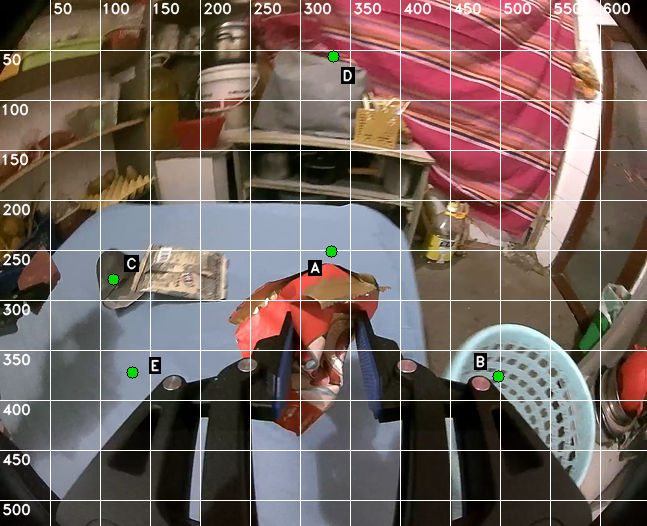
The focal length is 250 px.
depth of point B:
26.4 centimeters
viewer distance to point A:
36.6 centimeters
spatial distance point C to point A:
30.7 centimeters
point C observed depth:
22.9 centimeters
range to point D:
89.6 centimeters
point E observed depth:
18.3 centimeters
